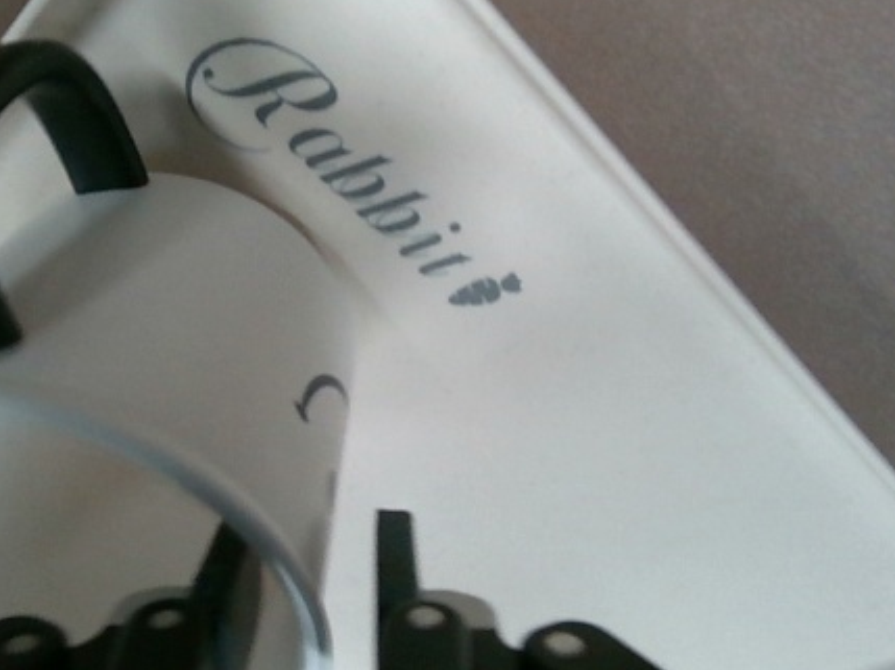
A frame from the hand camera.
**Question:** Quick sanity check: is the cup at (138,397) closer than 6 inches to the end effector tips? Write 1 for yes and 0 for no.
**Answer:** 1

